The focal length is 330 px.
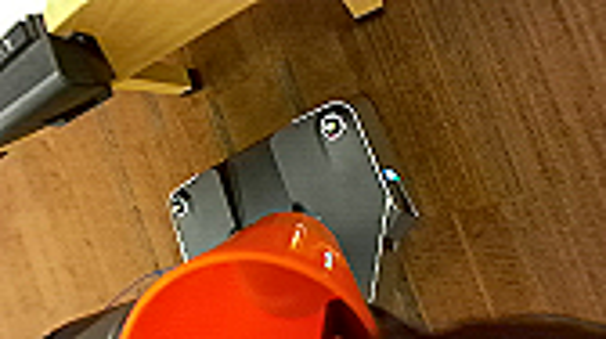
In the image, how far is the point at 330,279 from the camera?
0.427ft

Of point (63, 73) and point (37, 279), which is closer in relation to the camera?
point (63, 73)

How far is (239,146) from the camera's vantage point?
1.190 m

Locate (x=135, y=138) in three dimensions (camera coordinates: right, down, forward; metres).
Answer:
(-0.738, -0.137, 1.438)

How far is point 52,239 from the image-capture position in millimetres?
1897

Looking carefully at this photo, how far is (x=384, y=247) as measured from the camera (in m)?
0.709

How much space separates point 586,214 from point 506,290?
0.272 m

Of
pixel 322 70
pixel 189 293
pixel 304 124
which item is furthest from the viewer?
pixel 322 70

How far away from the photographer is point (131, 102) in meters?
1.418

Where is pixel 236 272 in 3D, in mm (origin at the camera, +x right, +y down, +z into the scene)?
(-34, 53, 169)

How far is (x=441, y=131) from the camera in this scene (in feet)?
2.931

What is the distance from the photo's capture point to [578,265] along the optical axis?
2.639 ft

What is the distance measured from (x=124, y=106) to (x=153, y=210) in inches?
19.02

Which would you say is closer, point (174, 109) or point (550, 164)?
point (550, 164)

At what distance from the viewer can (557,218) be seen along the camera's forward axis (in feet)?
2.660

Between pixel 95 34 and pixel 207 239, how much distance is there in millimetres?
665

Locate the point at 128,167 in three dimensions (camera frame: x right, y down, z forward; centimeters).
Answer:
(-79.8, -0.9, 148.9)

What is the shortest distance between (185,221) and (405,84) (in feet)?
2.475

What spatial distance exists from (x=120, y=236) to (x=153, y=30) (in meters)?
1.435

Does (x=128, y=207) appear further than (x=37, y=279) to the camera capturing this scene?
No

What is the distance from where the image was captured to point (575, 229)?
798mm

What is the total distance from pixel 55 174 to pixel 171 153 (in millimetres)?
903

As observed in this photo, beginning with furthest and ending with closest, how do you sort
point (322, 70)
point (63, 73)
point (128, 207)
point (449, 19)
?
point (128, 207) → point (322, 70) → point (449, 19) → point (63, 73)
